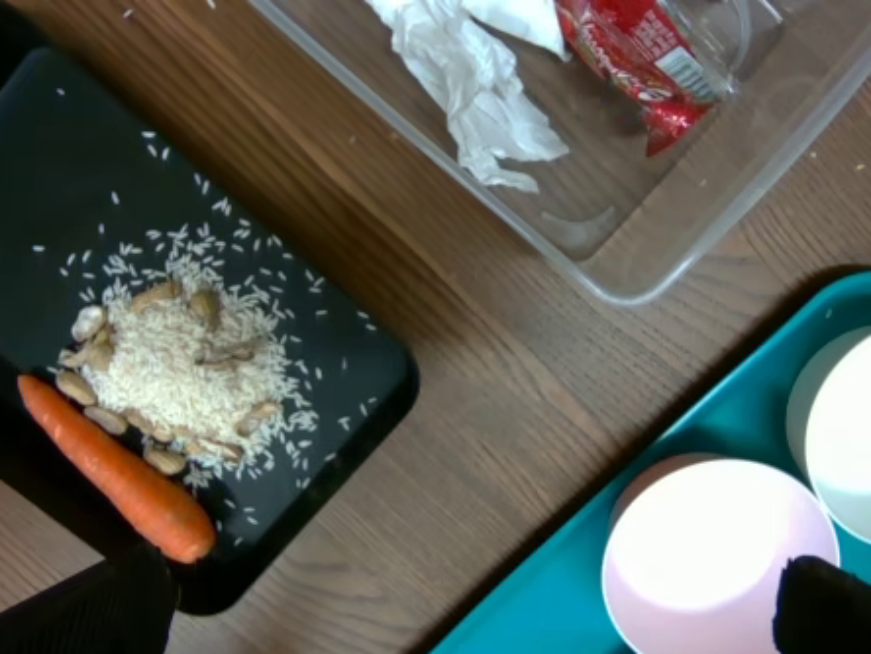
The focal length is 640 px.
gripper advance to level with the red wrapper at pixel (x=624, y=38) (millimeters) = 259
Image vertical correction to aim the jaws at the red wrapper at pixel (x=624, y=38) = up
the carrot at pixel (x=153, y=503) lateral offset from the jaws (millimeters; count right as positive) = -168
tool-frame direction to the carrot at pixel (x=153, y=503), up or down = down
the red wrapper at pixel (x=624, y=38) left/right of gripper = right
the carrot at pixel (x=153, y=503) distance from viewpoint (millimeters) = 329
